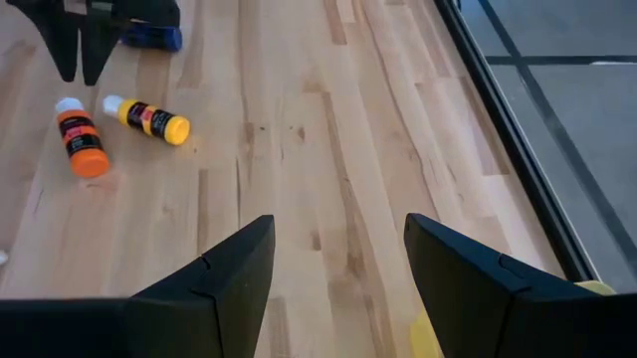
In this gripper camera view, is the yellow paint bottle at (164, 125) too wide to fit between fingers that open to 1.4cm? -> yes
For the yellow paint bottle at (164, 125) to reach the location of the white cap at (113, 100), what distances along the camera's left/right, up/down and forward/back are needed? -> left 6.9cm, up 3.2cm and forward 1.6cm
